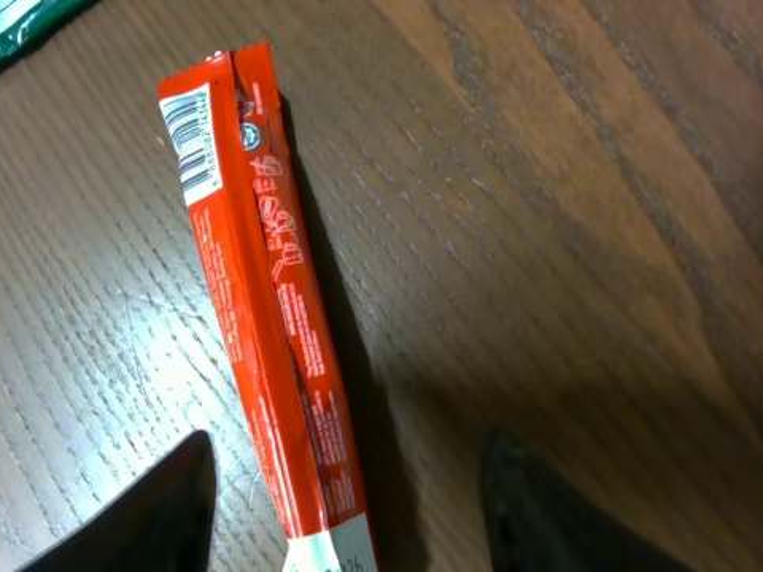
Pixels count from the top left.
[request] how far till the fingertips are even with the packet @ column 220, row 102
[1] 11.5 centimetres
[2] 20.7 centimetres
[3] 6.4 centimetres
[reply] [3]
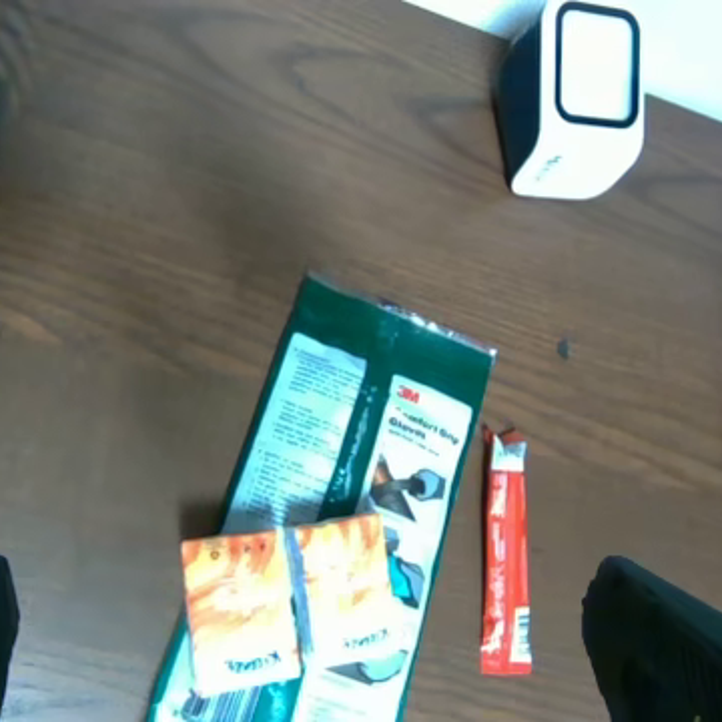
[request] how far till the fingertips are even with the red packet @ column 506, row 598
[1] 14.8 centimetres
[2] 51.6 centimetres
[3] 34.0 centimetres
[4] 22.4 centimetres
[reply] [4]
